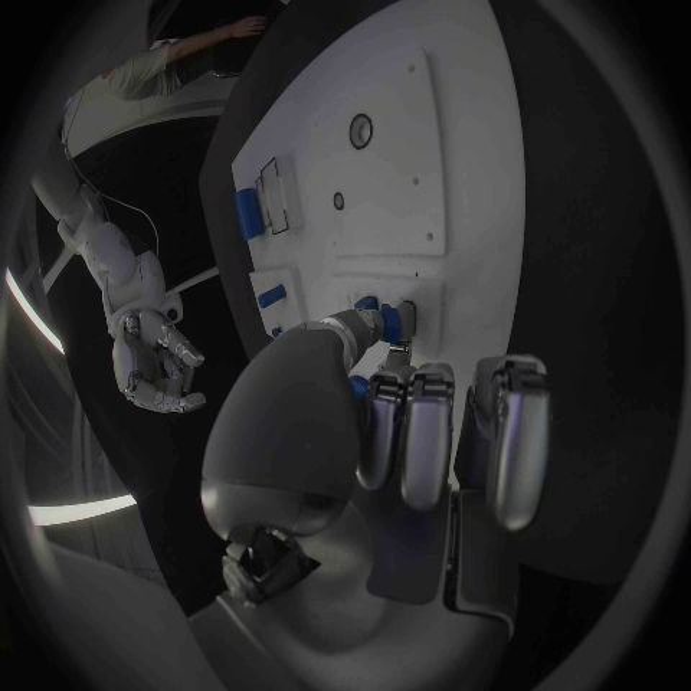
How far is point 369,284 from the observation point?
164mm

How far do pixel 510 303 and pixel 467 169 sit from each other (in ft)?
0.241

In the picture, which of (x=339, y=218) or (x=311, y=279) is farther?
(x=311, y=279)

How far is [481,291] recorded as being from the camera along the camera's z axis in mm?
112

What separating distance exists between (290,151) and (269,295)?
14.4 centimetres

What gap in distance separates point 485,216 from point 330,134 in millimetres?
130

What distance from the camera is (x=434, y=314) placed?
5.31 inches

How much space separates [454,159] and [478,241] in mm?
45

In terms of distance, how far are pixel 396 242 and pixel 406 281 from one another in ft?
0.080

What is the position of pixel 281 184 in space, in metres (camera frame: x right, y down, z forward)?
(-0.071, -0.137, 0.173)

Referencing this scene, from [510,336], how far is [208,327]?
136.5cm

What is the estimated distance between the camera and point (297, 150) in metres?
0.162

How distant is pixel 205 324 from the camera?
3.370 ft

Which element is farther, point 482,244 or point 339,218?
point 339,218

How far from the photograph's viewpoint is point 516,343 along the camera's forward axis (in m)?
0.110

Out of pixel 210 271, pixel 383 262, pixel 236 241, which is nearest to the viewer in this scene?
pixel 383 262

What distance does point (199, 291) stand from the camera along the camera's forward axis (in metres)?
0.966

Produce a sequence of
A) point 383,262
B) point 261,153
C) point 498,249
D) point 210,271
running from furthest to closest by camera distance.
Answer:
point 210,271 → point 261,153 → point 383,262 → point 498,249

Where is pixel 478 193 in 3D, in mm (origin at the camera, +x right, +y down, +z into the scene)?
(79, -75, 89)

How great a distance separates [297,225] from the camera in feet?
0.638

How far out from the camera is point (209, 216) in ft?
1.444

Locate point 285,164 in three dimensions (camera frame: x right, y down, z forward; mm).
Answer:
(-67, -156, 169)

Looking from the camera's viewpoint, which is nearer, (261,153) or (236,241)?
(261,153)
